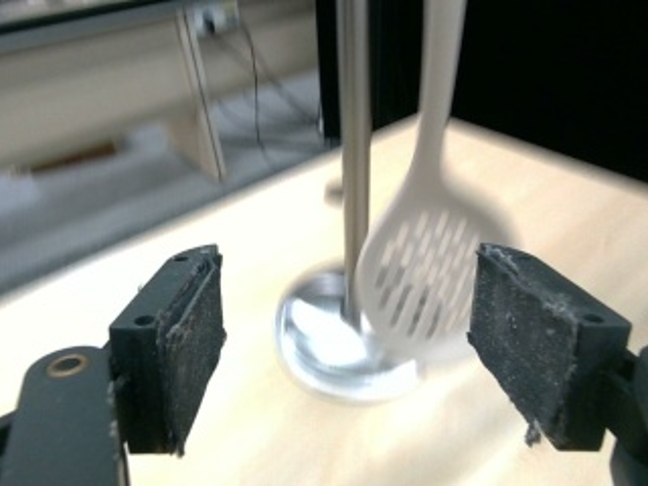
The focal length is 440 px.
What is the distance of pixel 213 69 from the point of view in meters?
1.470

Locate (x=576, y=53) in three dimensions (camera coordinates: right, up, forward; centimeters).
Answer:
(46.7, 35.2, 82.1)

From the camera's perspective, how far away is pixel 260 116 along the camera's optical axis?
7.076 feet

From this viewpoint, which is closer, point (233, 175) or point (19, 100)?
point (19, 100)

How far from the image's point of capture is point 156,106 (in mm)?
1423

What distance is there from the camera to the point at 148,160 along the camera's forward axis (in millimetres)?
1871

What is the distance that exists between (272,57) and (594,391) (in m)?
1.672

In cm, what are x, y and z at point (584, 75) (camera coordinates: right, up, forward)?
(48.6, 31.3, 82.8)

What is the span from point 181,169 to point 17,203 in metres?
0.630

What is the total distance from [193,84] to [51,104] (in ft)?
1.403

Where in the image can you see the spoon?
(416, 268)

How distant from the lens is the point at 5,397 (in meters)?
0.353

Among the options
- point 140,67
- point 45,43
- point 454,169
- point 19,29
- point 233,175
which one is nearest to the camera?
point 454,169

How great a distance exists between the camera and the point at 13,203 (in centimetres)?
165.9

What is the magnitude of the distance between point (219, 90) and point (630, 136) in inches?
47.72

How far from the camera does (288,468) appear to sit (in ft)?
0.973

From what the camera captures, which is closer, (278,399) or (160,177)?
(278,399)

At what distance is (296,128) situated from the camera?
2.048m

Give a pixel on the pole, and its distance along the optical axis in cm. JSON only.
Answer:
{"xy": [351, 152], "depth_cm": 31.4}
